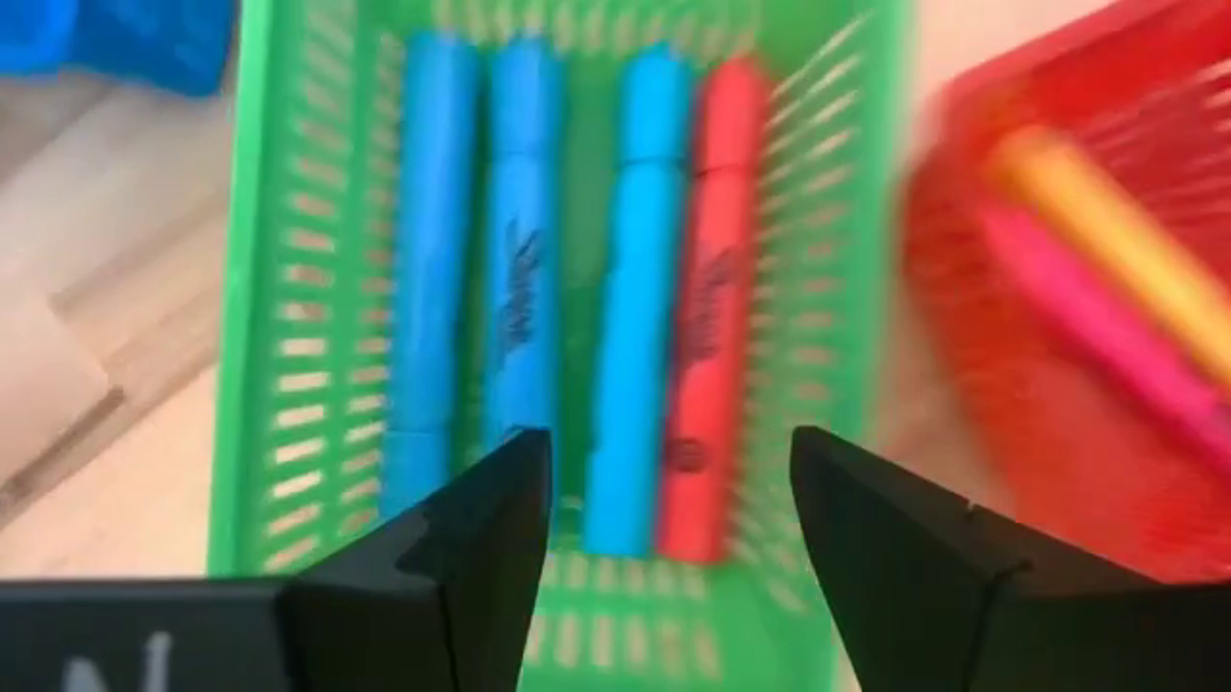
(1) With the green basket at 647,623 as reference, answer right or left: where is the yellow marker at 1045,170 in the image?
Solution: Right.
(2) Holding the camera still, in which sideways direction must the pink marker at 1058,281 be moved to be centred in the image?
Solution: Left.
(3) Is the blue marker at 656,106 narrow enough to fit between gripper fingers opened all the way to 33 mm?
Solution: Yes.
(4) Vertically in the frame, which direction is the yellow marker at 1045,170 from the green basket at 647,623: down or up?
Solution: Up.
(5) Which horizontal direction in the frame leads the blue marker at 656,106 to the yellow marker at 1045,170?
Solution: Right.
